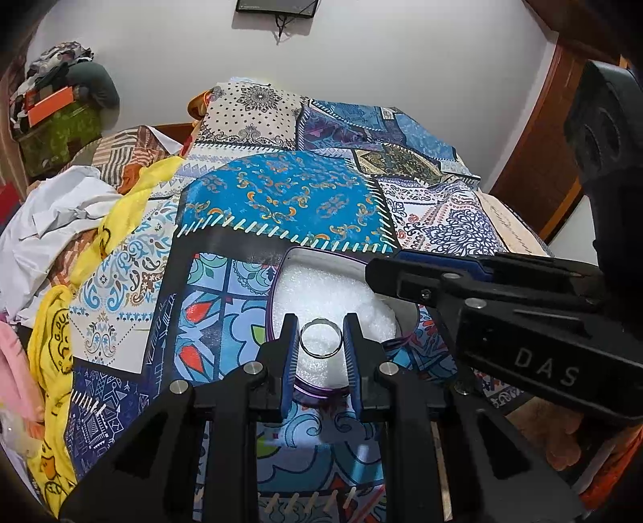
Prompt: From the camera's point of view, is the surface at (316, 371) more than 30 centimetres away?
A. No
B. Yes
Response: A. No

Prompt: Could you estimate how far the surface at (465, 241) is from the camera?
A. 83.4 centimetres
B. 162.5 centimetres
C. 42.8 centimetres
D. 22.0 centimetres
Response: D. 22.0 centimetres

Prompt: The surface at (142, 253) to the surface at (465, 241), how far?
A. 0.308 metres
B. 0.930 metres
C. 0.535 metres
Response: A. 0.308 metres

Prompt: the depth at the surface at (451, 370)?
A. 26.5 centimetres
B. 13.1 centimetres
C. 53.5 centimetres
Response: B. 13.1 centimetres

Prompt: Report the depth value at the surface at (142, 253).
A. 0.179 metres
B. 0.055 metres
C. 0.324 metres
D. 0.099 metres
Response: A. 0.179 metres

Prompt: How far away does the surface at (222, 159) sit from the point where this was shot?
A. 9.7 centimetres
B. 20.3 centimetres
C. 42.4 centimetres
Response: C. 42.4 centimetres

